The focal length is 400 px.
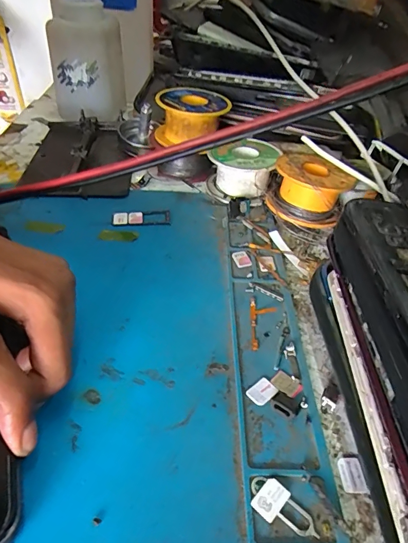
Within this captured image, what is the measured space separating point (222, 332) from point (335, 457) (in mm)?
71

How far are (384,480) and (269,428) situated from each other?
0.161 feet

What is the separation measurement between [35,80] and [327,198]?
4.571 ft

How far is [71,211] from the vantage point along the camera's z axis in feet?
0.875

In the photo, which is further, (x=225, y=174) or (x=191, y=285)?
(x=225, y=174)

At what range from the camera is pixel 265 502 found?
0.137 meters

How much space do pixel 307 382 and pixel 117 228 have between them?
150 millimetres

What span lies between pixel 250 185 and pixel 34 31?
1296 millimetres

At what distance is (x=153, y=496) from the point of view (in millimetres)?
137

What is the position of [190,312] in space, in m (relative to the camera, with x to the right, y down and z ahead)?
(-0.007, 0.021, 0.203)

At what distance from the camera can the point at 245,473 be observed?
0.144 m

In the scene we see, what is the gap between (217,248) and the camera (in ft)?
0.803

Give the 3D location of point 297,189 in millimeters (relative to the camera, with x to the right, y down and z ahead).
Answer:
(60, -52, 253)

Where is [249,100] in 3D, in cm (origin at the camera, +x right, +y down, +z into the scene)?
(3.8, -14.3, 33.1)

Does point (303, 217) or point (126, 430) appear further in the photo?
point (303, 217)

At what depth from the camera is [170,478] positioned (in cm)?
14.2

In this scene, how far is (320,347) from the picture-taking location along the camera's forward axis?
19.2 cm

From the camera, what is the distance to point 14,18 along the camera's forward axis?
121.8 centimetres

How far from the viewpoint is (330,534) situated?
13.1 centimetres

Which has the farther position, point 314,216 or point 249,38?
point 249,38

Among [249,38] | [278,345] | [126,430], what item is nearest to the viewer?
[126,430]

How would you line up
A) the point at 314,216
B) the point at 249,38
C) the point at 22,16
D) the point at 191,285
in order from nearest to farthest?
the point at 191,285 → the point at 314,216 → the point at 249,38 → the point at 22,16

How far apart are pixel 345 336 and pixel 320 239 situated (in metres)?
0.110
